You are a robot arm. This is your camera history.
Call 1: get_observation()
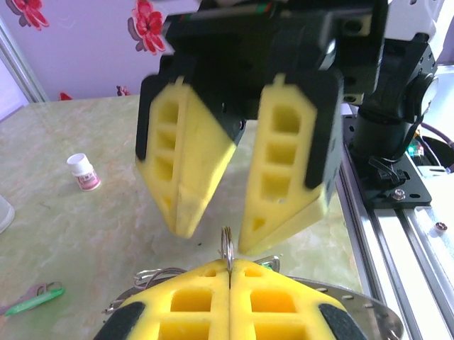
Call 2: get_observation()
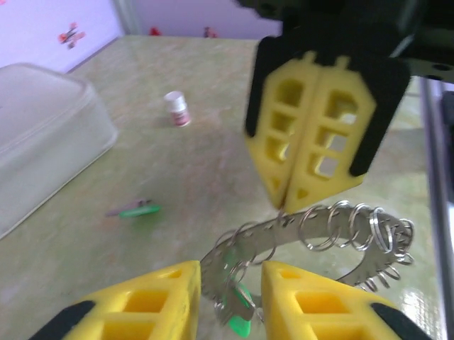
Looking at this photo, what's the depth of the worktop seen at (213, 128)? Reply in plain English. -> Somewhere near 0.439 m.
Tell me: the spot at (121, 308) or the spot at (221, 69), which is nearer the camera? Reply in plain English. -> The spot at (121, 308) is the nearer one.
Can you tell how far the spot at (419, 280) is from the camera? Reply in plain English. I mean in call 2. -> Estimated at 0.251 m.
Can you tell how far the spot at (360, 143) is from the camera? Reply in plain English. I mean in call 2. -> It's about 0.094 m away.
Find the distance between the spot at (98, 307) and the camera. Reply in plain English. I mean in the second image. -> I'd say 0.063 m.
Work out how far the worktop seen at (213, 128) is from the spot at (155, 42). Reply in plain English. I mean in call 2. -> Around 0.407 m.
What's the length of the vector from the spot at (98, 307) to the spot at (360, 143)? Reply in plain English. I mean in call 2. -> Just about 0.090 m.
